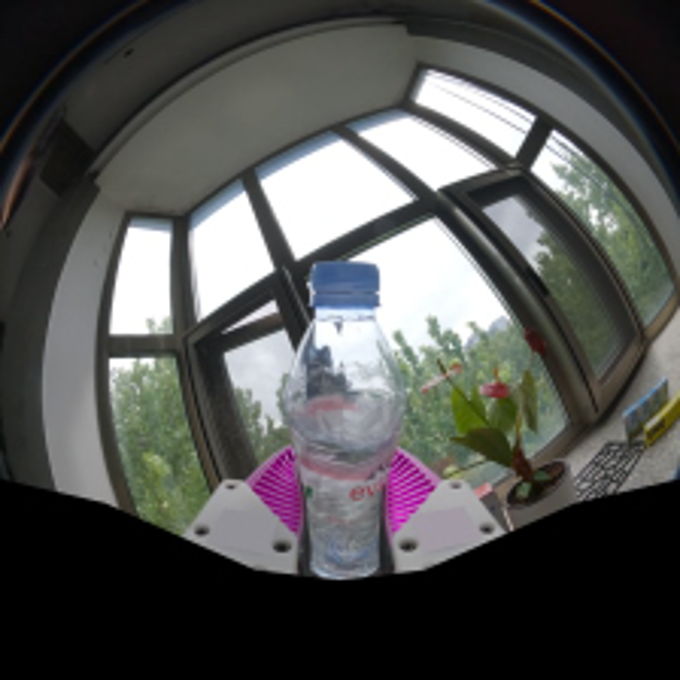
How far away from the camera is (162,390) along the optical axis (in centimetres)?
96.3

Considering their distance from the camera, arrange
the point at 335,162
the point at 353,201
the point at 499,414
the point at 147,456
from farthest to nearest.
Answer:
the point at 335,162 → the point at 353,201 → the point at 147,456 → the point at 499,414

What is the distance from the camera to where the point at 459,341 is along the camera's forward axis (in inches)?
33.14

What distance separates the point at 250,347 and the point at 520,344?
1022 mm

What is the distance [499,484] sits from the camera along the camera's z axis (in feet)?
2.059

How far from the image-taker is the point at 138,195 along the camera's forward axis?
1196mm

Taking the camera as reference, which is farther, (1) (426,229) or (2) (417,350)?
(1) (426,229)

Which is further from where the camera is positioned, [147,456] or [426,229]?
[426,229]

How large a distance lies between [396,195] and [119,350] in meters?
1.480

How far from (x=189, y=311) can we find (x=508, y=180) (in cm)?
171.9

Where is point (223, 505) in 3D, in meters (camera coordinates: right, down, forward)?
(-0.044, 0.062, 0.078)

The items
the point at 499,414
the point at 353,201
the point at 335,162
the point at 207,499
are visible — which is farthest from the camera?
the point at 335,162

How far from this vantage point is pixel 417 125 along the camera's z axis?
1.266 metres

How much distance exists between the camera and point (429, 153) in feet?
3.793

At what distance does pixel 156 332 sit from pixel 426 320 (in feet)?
4.001

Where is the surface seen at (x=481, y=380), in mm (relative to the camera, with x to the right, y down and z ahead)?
(465, 138, 783)

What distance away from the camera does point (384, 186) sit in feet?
3.793

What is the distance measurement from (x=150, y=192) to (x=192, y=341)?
123.6 centimetres

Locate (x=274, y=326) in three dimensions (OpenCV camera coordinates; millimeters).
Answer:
(-256, -50, 1015)

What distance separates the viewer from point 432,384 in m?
0.825

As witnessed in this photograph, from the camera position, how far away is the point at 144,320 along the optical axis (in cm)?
105.2

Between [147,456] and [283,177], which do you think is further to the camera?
[283,177]

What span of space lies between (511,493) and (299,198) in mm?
1525
